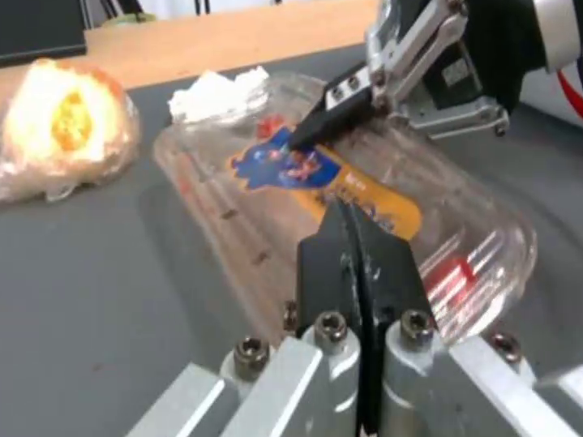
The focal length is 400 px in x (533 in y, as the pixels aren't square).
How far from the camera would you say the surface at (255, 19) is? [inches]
25.0 in

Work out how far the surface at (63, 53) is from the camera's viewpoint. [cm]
50.1 cm

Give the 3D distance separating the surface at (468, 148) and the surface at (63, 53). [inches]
18.9 in

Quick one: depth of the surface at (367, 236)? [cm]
12.4 cm

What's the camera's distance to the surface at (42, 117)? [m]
0.258 m

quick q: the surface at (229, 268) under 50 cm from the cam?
yep

